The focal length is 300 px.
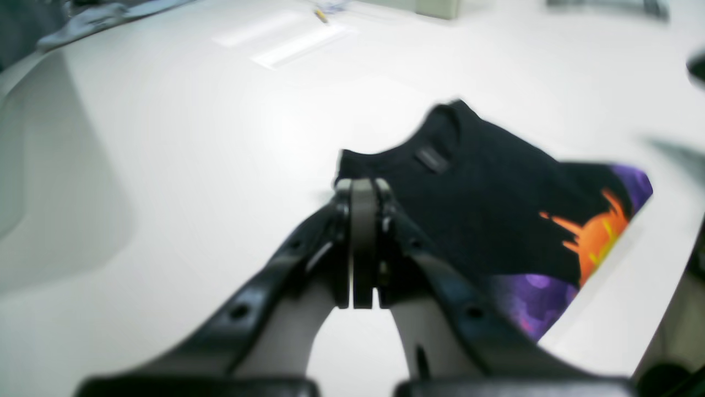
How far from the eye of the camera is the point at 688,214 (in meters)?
0.258

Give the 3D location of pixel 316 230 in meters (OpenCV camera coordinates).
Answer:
(-0.013, 0.009, 0.091)

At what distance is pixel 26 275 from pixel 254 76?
0.430 m

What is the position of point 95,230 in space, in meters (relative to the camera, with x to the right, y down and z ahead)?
(-0.314, 0.034, 0.353)

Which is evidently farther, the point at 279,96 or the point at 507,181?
the point at 279,96

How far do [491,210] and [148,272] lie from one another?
1.110ft

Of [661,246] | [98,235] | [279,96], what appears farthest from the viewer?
[279,96]

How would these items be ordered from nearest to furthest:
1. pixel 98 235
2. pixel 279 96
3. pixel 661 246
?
pixel 661 246
pixel 98 235
pixel 279 96

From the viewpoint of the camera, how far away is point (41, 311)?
28.7 centimetres

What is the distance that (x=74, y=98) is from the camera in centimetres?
65.6

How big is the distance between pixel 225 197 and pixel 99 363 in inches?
7.24

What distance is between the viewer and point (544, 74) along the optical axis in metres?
0.429

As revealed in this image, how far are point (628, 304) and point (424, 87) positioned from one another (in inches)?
13.63

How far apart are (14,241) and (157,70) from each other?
45.7 centimetres

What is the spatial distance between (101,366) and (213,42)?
723mm

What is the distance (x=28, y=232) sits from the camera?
0.376 m

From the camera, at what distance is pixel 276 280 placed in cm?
7.1

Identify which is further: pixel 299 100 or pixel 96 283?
pixel 299 100

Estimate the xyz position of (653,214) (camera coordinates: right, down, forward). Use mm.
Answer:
(264, 12, 263)

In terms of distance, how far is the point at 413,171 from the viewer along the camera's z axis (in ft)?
1.072

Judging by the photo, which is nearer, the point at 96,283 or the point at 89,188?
the point at 96,283

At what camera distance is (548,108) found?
1.247 ft

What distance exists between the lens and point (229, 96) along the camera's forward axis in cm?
52.0
